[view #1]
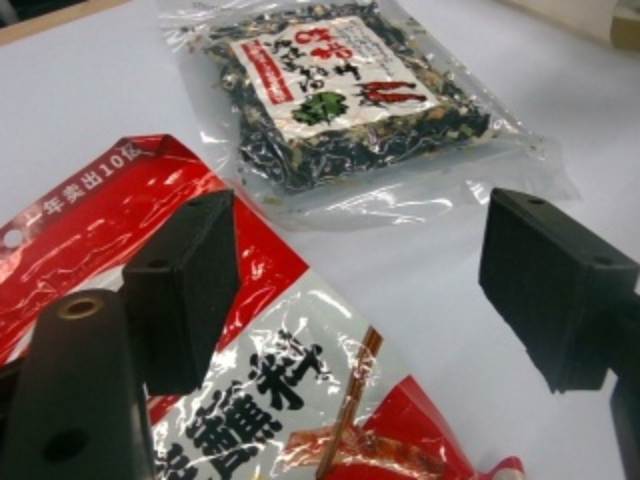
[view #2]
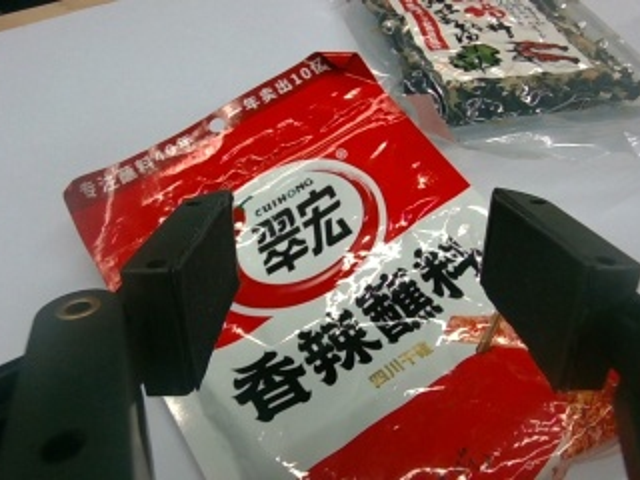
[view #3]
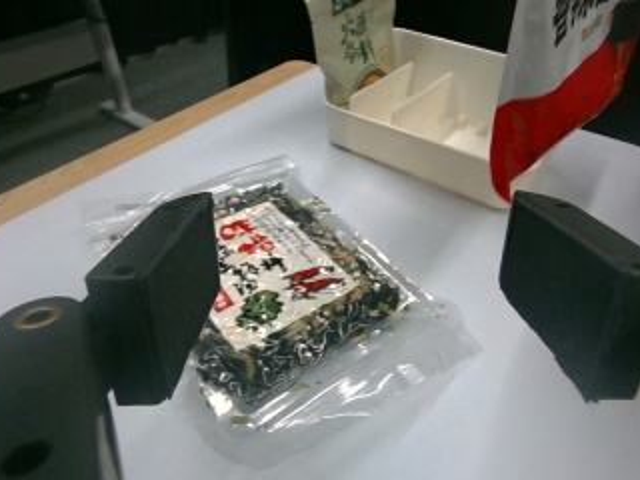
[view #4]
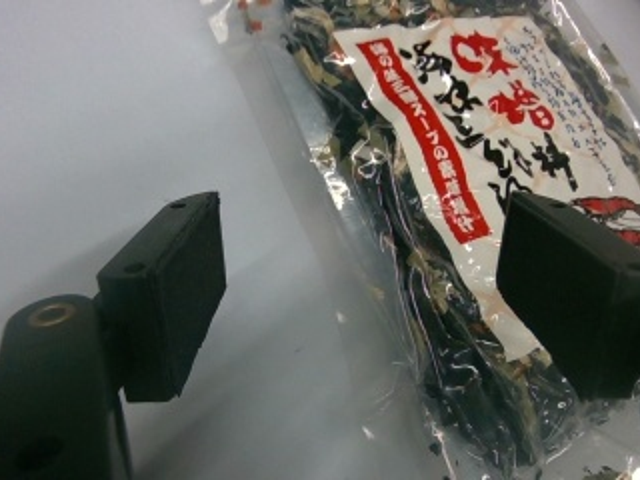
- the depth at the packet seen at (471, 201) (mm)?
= 132
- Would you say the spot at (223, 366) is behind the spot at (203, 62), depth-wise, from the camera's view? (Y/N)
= N
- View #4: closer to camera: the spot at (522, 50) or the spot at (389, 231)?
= spot at (389, 231)
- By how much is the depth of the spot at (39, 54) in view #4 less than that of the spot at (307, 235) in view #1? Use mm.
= 85
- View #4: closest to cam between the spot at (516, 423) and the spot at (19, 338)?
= spot at (19, 338)
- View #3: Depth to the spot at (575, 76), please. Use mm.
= 219
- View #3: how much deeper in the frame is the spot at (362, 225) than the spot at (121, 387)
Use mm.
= 303
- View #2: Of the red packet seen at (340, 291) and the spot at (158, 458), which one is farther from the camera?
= red packet seen at (340, 291)
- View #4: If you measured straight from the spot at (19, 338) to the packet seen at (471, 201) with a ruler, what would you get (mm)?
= 116
